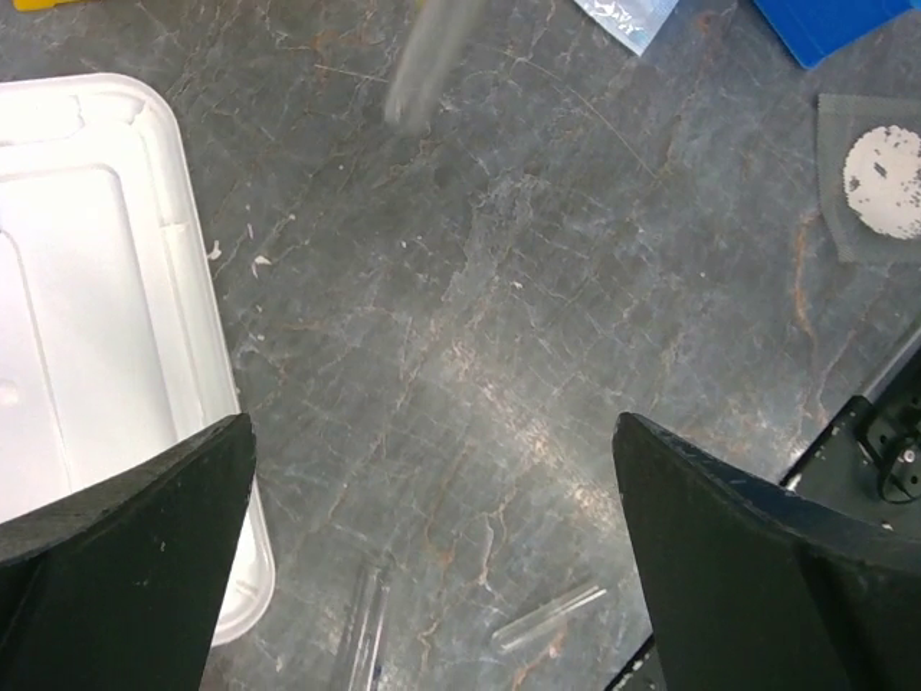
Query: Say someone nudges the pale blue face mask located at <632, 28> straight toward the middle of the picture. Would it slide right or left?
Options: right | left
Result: left
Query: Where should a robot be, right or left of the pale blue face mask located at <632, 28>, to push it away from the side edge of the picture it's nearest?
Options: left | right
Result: right
